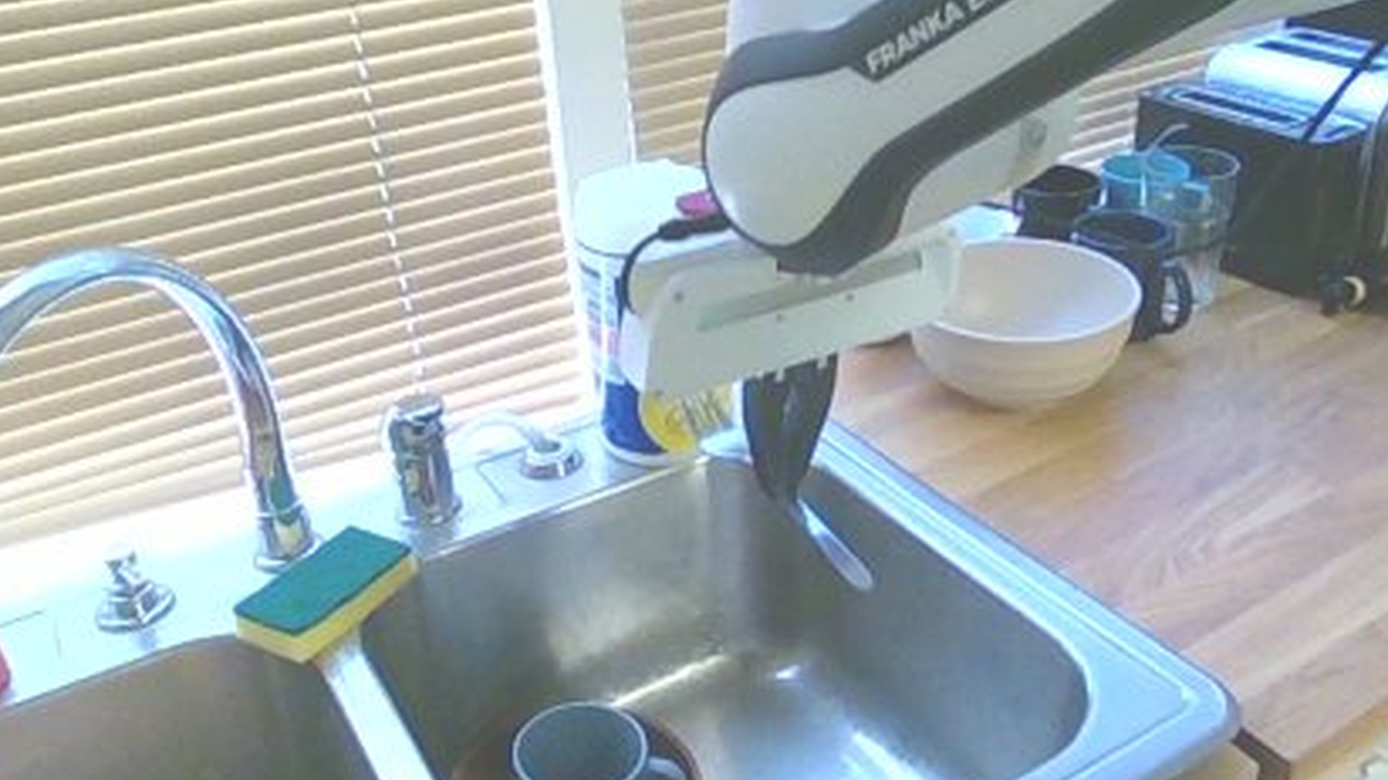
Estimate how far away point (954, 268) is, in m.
0.75
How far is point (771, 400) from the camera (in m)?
0.74
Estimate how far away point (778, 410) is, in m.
0.75
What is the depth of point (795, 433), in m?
0.77
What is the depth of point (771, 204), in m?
0.52
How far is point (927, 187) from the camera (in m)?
0.52
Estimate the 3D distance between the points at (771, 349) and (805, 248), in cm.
19.1
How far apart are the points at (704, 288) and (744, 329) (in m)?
0.04
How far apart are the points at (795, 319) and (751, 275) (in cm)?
4.5
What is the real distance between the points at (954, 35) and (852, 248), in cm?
10.1
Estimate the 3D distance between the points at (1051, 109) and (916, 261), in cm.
18.3
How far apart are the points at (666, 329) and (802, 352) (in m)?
0.09
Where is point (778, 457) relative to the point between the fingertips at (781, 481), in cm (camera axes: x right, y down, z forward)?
-0.3, -1.8, -2.6
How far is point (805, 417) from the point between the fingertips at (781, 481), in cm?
5.3
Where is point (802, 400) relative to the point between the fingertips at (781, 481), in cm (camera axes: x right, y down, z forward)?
1.0, -5.2, -3.7
